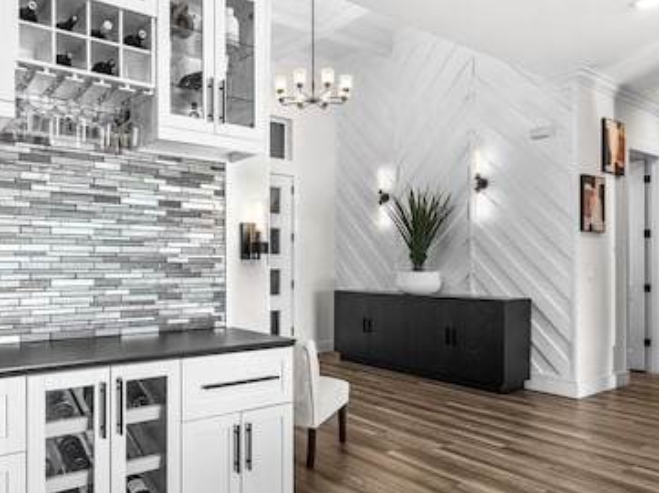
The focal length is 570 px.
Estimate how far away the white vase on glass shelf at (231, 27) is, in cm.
256.4
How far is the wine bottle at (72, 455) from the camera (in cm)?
191.1
